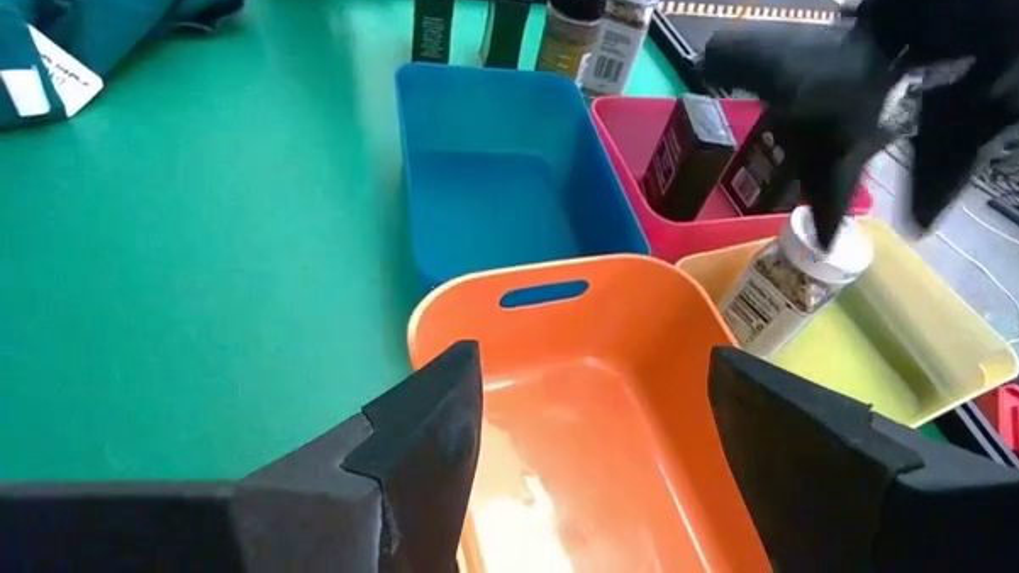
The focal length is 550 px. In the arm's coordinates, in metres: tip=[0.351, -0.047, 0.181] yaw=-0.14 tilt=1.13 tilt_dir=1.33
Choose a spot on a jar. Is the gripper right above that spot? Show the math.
Jar: pixel (796, 282)
Where the gripper would land: below the image
Offset right in the image ≈ 0.132 m
Offset up in the image ≈ 0.125 m
Image right, in the arm's axes = (cos(yaw), sin(yaw)) = (cos(-0.14), sin(-0.14)) = (0.990, -0.140)
Image up, in the arm's axes = (-sin(yaw), cos(yaw)) = (0.140, 0.990)
Move = offset right × image right + offset up × image up = 0.132 × (0.990, -0.140) + 0.125 × (0.140, 0.990) = (0.148, 0.105) m
Goal = tip + move = (0.351, -0.047) + (0.148, 0.105) = (0.499, 0.058) m
Length of the move = √(0.148² + 0.105²) = 0.181 m
Lined up (within 0.02 m)? 0.181 ≥ 0.02, so no
